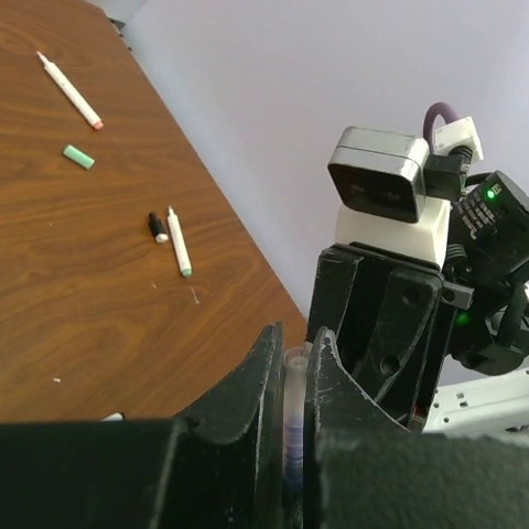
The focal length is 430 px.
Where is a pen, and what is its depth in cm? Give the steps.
Pixel: (50, 66)
Opposite edges: (38, 52), (100, 127)
Size in the image = √((100 - 38)² + (127 - 52)²) = 97 px
Physical size ≈ 11.6 cm
Depth = focal length · physical size / size in the image = 430 · 11.6 / 97 = 51.4 cm
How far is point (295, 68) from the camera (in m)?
0.74
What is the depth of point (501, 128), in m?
0.66
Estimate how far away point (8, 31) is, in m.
0.51
